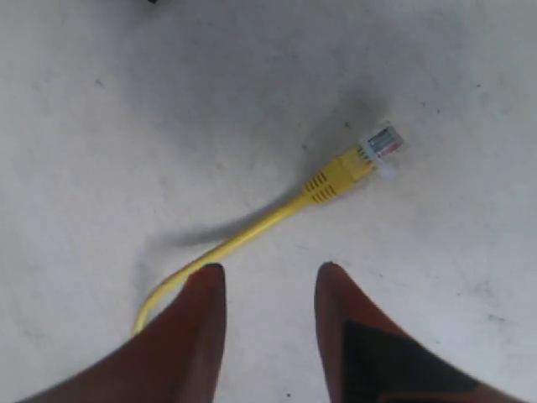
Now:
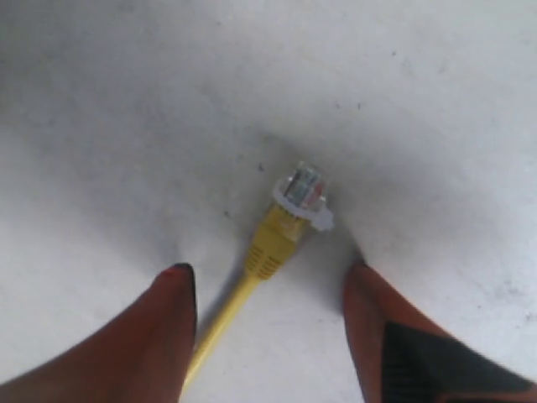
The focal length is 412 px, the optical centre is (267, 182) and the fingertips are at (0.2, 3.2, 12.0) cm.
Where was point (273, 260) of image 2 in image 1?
[330, 189]
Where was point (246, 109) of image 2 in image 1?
[356, 78]
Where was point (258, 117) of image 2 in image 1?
[361, 87]
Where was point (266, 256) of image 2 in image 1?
[327, 184]
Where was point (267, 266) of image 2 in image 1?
[323, 192]
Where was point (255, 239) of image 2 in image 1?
[325, 168]
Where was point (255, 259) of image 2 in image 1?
[317, 183]
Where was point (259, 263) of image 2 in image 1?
[319, 187]
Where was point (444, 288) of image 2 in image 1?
[436, 269]
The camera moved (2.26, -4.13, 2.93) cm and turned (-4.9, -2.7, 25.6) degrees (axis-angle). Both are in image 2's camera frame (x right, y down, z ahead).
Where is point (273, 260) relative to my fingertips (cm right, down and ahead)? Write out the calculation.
Match in image 1: (330, 189)
Lens distortion: small
With the camera's turn undone = (330, 189) rotated by (4.9, 2.7, -25.6) degrees = (339, 122)
Shift in y = 122 - 260 = -138 px
Pixels from centre = 122 - 182 = -60 px
Depth = (focal length * move down - pixels from centre * move ahead) / shift = (412 * (-4.13) - (-60) * 2.93) / (-138) = (-1701.56 - (-175.8)) / (-138) = -1525.76 / (-138) = 11.1 cm
Right of the camera = (x - centre x) * depth / focal length = (273 - 267) * 11.1 / 412 = 0.2 cm
Down from the camera = (y - centre y) * depth / focal length = (260 - 182) * 11.1 / 412 = 2.1 cm
Offset = (right, down, depth) - fingertips = (0.2, 2.1, 11.1) - (0.2, 3.2, 12.0) = (0.0, -1.1, -0.9) cm
If I closed now, would that point be between the fingertips? maybe
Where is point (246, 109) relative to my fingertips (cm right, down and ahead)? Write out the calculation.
Match in image 1: (356, 78)
Lens distortion: small
With the camera's turn undone = (356, 78) rotated by (4.9, 2.7, -25.6) degrees = (315, 6)
Shift in y = 6 - 109 = -103 px
Pixels from centre = 6 - 182 = -176 px
Depth = (focal length * move down - pixels from centre * move ahead) / shift = (412 * (-4.13) - (-176) * 2.93) / (-103) = (-1701.56 - (-515.68)) / (-103) = -1185.88 / (-103) = 11.5 cm
Right of the camera = (x - centre x) * depth / focal length = (246 - 267) * 11.5 / 412 = -0.6 cm
Down from the camera = (y - centre y) * depth / focal length = (109 - 182) * 11.5 / 412 = -2.0 cm
Offset = (right, down, depth) - fingertips = (-0.6, -2.0, 11.5) - (0.2, 3.2, 12.0) = (-0.8, -5.2, -0.5) cm
If I closed now, would that point be between the fingertips? no
